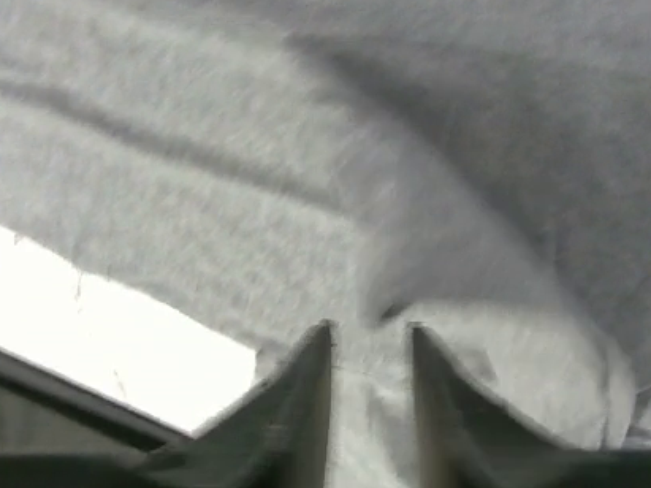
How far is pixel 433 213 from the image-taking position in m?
0.226

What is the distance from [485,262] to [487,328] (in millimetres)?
31

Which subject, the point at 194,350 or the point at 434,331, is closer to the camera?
the point at 434,331

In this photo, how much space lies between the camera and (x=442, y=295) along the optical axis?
0.243 metres

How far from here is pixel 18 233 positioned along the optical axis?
13.12 inches

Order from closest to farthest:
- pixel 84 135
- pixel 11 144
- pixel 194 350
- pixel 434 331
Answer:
pixel 434 331, pixel 84 135, pixel 11 144, pixel 194 350

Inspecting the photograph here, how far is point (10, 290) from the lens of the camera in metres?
0.366

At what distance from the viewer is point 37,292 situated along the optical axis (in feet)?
1.167

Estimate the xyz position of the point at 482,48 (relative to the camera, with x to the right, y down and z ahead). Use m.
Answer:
(0.049, -0.061, 0.189)

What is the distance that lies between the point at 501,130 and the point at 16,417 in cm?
39.8

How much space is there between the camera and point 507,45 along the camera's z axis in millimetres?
185

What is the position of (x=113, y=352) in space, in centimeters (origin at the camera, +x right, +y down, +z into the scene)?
(-11.9, 6.1, 35.8)

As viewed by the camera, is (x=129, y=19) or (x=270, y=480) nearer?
(x=270, y=480)

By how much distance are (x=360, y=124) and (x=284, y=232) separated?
6.2 centimetres

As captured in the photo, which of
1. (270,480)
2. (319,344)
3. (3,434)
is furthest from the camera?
(3,434)

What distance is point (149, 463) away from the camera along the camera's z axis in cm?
7.5

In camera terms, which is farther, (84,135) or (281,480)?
(84,135)

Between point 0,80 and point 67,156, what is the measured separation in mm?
41

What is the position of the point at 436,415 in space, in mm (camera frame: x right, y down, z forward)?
(17, 26, 92)

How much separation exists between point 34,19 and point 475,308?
0.209 meters

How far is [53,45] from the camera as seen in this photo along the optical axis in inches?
10.15

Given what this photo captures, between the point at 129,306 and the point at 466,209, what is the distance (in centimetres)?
19.2

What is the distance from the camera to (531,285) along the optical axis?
0.736 ft
